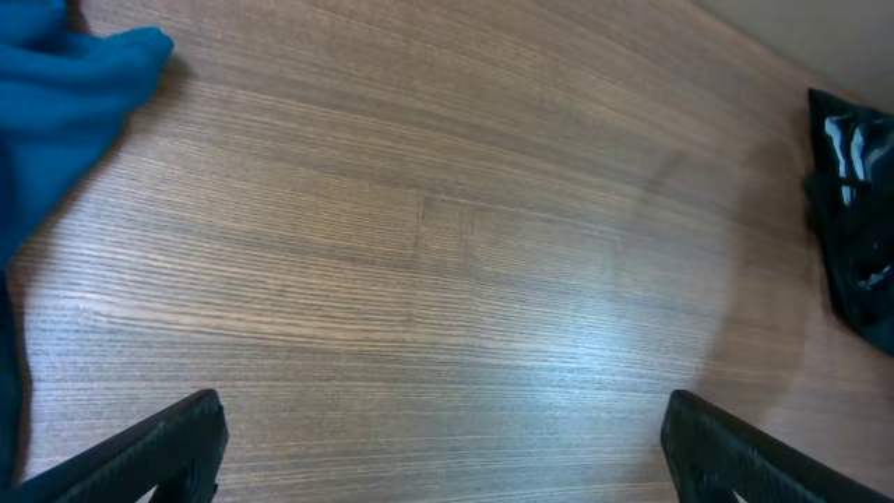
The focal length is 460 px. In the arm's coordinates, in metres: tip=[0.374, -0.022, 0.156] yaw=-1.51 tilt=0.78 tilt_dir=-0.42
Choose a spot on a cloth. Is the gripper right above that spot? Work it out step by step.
Cloth: at (78, 77)
Going straight down, the gripper lands at: (313, 374)
Offset right in the picture ≈ -0.114 m
Offset up in the picture ≈ 0.125 m
Picture right, in the arm's axes = (cos(yaw), sin(yaw)) = (cos(-1.51), sin(-1.51)) = (0.061, -0.998)
Picture up, in the arm's axes = (-sin(yaw), cos(yaw)) = (0.998, 0.061)
Move = offset right · picture right + offset up · picture up = -0.114 · (0.061, -0.998) + 0.125 · (0.998, 0.061) = (0.118, 0.121) m
Goal = tip + move = (0.374, -0.022) + (0.118, 0.121) = (0.492, 0.099) m
Distance to move = √(0.118² + 0.121²) = 0.169 m
Lined up (within 0.02 m)? 0.169 ≥ 0.02, so no
